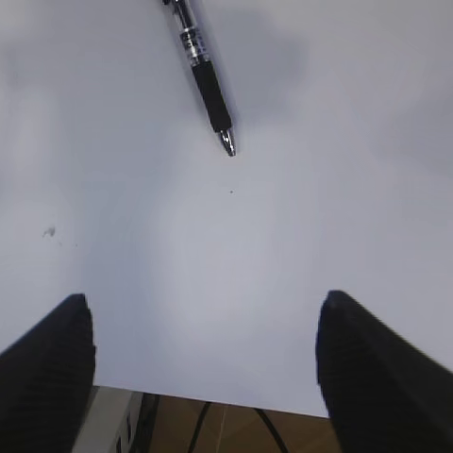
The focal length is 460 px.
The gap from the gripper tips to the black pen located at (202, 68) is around 16.7cm.
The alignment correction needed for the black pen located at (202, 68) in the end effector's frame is 0.3cm right and 3.8cm up.
